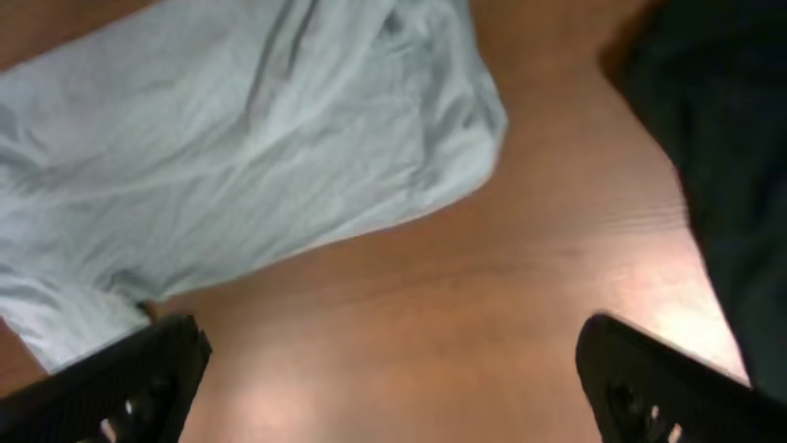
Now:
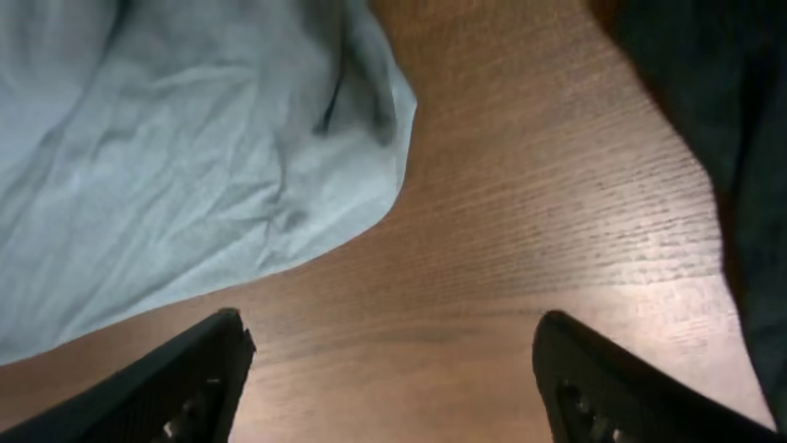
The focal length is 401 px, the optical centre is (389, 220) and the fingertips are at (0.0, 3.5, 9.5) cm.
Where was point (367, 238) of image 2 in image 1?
[470, 198]
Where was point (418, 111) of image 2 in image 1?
[508, 122]
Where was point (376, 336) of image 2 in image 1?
[465, 269]
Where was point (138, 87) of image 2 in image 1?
[349, 105]
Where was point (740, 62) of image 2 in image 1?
[678, 99]
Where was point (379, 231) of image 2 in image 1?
[478, 193]
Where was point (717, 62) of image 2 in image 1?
[667, 100]
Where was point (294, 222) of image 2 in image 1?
[428, 186]
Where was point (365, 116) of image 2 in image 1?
[485, 121]
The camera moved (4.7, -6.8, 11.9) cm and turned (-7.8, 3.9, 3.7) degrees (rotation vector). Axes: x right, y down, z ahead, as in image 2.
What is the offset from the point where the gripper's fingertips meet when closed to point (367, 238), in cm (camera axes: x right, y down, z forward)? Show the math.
In image 1: (470, 198)
Lens distortion: small
Corrected for the turn = (470, 198) rotated by (7.8, -3.9, -3.7) degrees = (440, 139)
Parallax in y = 139 − 238 = -99 px
Pixels from centre = 139 − 220 = -81 px
Depth = (focal length × move down − pixels from centre × move ahead) ÷ parallax = (401 × (-6.8) − (-81) × 11.9) ÷ (-99) = (-2726.8 − (-963.9)) ÷ (-99) = -1762.9 ÷ (-99) = 17.8 cm
Right of the camera = (x − centre x) × depth ÷ focal length = (367 − 389) × 17.8 ÷ 401 = -1.0 cm
Down from the camera = (y − centre y) × depth ÷ focal length = (238 − 220) × 17.8 ÷ 401 = 0.8 cm
Offset = (right, down, depth) − fingertips = (-1.0, 0.8, 17.8) − (0.0, 3.5, 9.5) = (-1.0, -2.7, 8.3) cm
Would the fingertips close on that exact spot? no
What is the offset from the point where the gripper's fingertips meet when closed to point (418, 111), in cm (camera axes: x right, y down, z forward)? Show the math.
In image 1: (508, 122)
Lens distortion: small
Corrected for the turn = (508, 122) rotated by (7.8, -3.9, -3.7) degrees = (475, 57)
Parallax in x = 475 − 418 = 57 px
Pixels from centre = 475 − 389 = 86 px
Depth = (focal length × move right − pixels from centre × move ahead) ÷ parallax = (401 × 4.7 − 86 × 11.9) ÷ 57 = (1884.7 − 1023.4) ÷ 57 = 861.3 ÷ 57 = 15.1 cm
Right of the camera = (x − centre x) × depth ÷ focal length = (418 − 389) × 15.1 ÷ 401 = 1.1 cm
Down from the camera = (y − centre y) × depth ÷ focal length = (111 − 220) × 15.1 ÷ 401 = -4.1 cm
Offset = (right, down, depth) − fingertips = (1.1, -4.1, 15.1) − (0.0, 3.5, 9.5) = (1.1, -7.6, 5.6) cm
Would the fingertips close on that exact spot? no
